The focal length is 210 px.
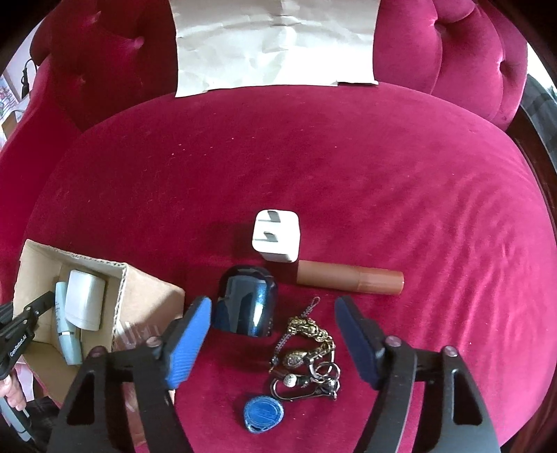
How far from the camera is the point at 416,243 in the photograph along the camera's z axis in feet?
0.465

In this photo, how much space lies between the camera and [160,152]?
0.207 metres

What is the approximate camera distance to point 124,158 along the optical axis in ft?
0.708

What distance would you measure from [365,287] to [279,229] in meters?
0.066

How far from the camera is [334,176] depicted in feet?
0.555

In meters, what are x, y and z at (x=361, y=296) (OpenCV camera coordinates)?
(0.060, 0.038, 0.135)

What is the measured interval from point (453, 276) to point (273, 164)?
18.4cm

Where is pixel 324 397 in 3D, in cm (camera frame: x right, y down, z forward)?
(3.3, 10.6, 11.2)

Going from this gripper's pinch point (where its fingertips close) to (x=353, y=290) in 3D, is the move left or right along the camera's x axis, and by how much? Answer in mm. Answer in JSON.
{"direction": "right", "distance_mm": 50}

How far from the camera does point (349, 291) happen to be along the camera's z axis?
13.6 cm

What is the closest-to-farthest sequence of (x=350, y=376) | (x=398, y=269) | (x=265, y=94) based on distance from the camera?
1. (x=350, y=376)
2. (x=398, y=269)
3. (x=265, y=94)

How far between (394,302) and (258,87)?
0.966 feet

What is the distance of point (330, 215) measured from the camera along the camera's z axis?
15.7 centimetres

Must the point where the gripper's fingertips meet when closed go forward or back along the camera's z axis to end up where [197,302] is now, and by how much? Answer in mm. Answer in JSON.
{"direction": "back", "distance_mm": 31}

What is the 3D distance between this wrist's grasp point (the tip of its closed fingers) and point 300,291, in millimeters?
21

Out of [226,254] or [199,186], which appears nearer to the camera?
[226,254]

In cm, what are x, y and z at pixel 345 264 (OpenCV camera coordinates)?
(4.9, 1.7, 14.3)

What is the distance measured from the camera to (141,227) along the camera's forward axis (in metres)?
0.172

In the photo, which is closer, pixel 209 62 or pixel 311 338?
pixel 311 338

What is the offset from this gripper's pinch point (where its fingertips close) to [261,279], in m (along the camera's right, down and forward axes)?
(-0.009, -0.014, -0.009)

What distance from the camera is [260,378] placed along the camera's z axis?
12.2cm

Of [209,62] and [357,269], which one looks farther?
[209,62]

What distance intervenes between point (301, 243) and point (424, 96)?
12.78 inches

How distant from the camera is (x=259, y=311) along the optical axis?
114 mm

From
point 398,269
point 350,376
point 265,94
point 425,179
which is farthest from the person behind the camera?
point 265,94

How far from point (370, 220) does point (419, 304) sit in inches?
2.99

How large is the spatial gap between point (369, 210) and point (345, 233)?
2.9 centimetres
